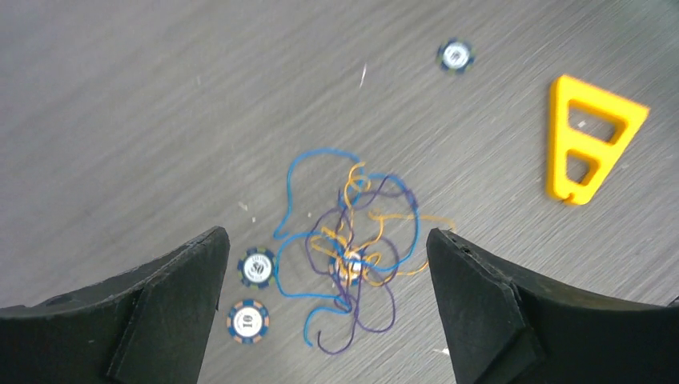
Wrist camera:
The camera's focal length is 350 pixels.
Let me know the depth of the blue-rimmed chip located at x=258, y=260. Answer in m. 0.340 m.
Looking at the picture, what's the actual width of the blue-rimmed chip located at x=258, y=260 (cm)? 3.5 cm.
